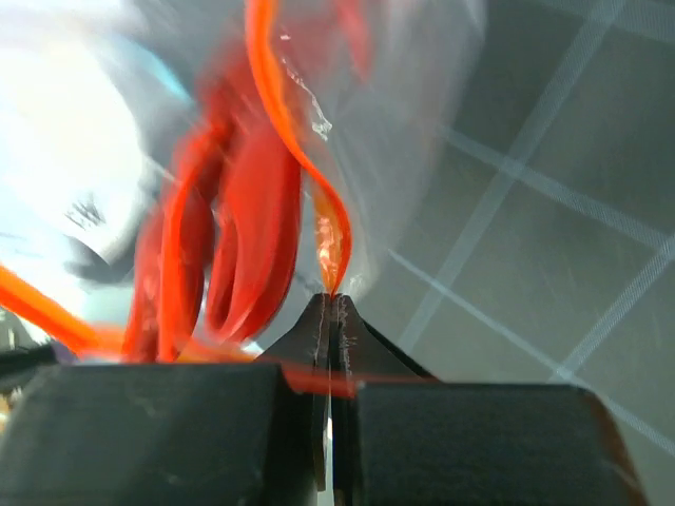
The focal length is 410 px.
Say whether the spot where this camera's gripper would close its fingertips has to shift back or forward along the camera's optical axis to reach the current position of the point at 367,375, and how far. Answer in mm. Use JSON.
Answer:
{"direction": "back", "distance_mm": 73}

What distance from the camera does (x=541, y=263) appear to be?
289 mm

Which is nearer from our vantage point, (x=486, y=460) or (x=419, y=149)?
(x=486, y=460)

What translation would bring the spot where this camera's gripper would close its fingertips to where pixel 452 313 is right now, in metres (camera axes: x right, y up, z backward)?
(0.095, -0.031, -0.184)

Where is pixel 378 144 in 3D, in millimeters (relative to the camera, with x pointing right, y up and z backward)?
(34, 94, -359)

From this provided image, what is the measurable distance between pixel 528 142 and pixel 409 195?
0.10 m

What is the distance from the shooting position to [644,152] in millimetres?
245

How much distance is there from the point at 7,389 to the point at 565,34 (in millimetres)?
880

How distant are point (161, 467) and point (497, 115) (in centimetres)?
31.0

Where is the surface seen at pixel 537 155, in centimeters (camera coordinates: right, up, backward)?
(13.5, 6.6, -27.9)

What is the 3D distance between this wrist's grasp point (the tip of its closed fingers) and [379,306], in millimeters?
229

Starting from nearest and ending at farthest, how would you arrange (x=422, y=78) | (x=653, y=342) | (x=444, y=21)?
1. (x=653, y=342)
2. (x=444, y=21)
3. (x=422, y=78)

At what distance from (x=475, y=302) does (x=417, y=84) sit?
18.2 centimetres

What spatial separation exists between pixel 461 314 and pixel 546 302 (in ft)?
0.21

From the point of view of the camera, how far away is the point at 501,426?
0.03 metres

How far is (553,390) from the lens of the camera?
33 millimetres

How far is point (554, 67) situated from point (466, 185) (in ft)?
0.31

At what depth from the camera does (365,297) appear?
1.245 feet

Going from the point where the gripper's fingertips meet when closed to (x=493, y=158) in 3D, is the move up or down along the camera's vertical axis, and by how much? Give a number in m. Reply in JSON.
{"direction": "up", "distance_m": 0.086}

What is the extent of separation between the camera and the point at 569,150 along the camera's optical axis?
26.8 centimetres

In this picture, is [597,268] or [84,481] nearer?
[84,481]

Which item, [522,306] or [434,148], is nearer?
[522,306]

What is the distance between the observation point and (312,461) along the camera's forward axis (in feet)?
0.21

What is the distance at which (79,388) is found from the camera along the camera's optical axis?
3.3cm

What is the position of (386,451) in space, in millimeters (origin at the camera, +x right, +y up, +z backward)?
(3, -15, -30)

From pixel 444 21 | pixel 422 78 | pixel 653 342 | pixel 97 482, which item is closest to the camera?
pixel 97 482

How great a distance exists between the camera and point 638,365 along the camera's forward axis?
265 mm
